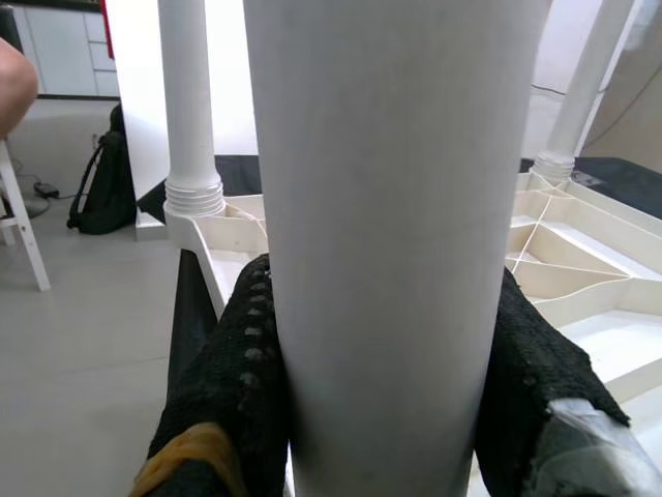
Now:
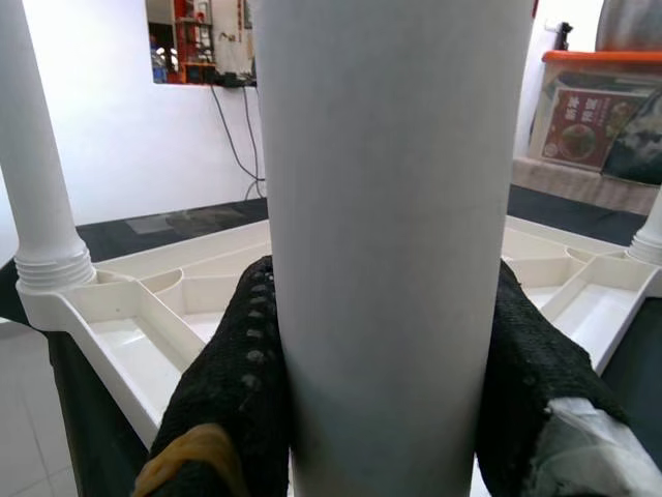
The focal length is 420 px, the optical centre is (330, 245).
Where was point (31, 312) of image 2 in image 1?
[170, 228]
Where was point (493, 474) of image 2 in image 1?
on the gripper
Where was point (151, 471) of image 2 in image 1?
on the gripper
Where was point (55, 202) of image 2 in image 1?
[200, 138]
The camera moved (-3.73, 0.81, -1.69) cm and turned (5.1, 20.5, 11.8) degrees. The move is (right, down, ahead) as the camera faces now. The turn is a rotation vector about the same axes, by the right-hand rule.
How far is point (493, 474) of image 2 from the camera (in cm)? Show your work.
In image 1: it moves with the camera, so can't triangulate
Estimated depth ~ 6.3 cm
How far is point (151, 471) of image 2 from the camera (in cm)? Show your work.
In image 1: it moves with the camera, so can't triangulate
Estimated depth ~ 5.4 cm
